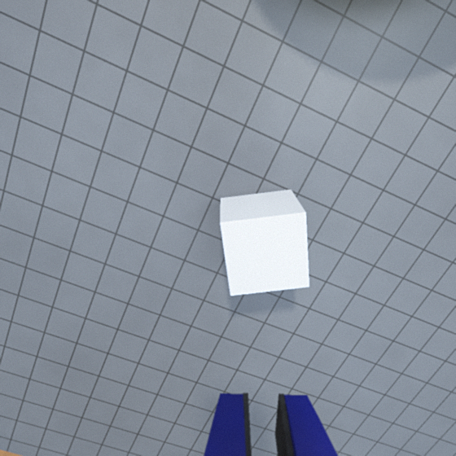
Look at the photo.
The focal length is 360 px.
distance left right from fingers to the block?
Right: 0.008 meters
Which direction and how far sideways to align the fingertips with pixel <448, 209>?
A) left: 0.128 meters
B) right: 0.128 meters
B)
Robot, how far are your fingertips from pixel <3, 130>?
A) 0.203 meters
B) 0.313 meters
A)
In the left-right direction, how far is pixel <332, 405> from the fingers?
A) right: 0.073 meters
B) left: 0.073 meters
A)
To get the block straight ahead of the gripper, up or down in its camera view?
A) up
B) down
A)
I need the approach-axis distance from the fingertips to the block.
A) 0.360 meters
B) 0.227 meters
C) 0.090 meters
D) 0.143 meters
C)
